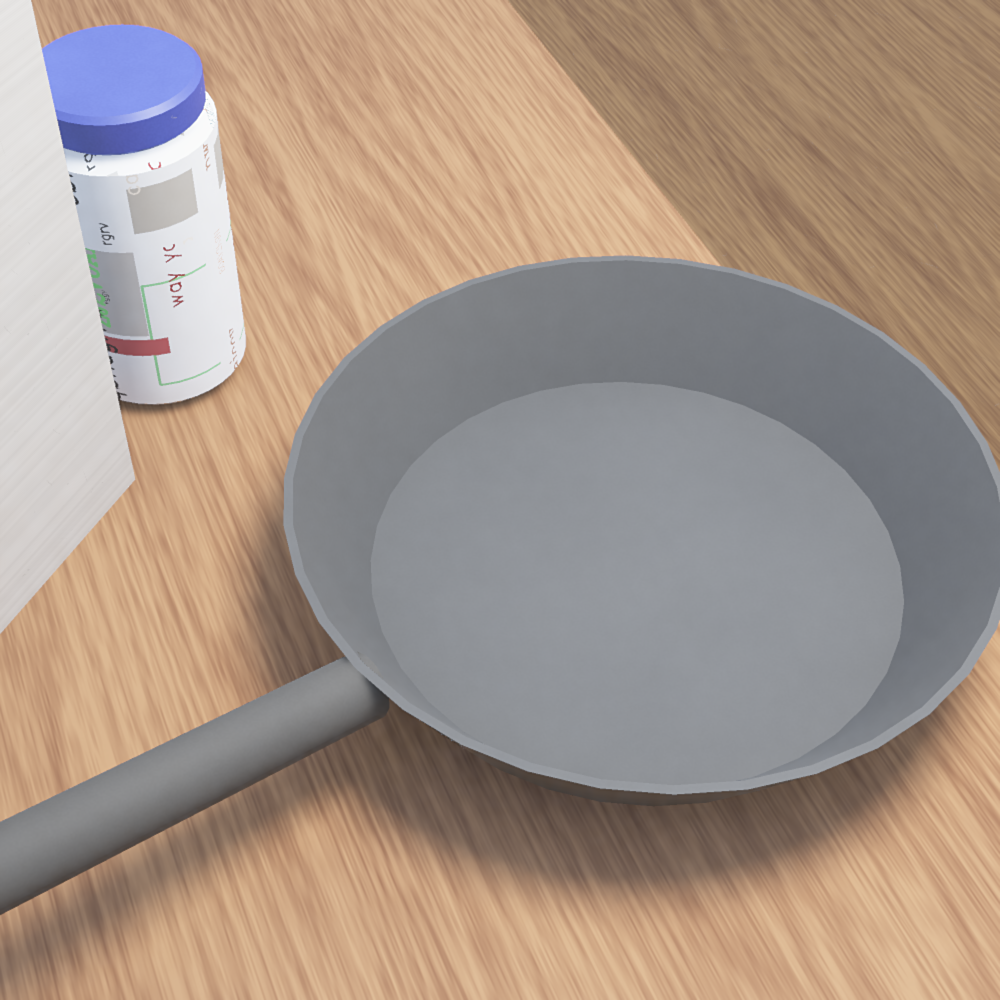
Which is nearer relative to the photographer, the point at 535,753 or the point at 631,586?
the point at 535,753

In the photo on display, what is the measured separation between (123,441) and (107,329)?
43 millimetres

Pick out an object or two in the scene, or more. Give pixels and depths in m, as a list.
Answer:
- jar [150,207]: 0.538 m

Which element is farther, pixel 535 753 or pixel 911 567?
pixel 911 567

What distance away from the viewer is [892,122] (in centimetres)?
208.0

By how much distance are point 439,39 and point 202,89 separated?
28.0 cm

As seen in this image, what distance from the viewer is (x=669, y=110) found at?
208.9cm

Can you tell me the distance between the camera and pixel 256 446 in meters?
0.60

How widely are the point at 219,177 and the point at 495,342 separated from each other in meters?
0.12

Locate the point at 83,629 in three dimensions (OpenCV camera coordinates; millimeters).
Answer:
(-141, 44, 536)

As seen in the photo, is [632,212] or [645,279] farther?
[632,212]

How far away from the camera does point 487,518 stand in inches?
22.36

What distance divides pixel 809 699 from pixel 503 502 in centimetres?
13.2

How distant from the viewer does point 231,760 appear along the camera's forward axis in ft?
1.45

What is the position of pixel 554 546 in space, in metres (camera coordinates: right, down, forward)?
(0.019, 0.016, 0.560)

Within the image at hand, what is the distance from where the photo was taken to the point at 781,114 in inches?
82.21

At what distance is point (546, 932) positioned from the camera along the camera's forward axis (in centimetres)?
46.3

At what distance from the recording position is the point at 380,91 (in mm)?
759
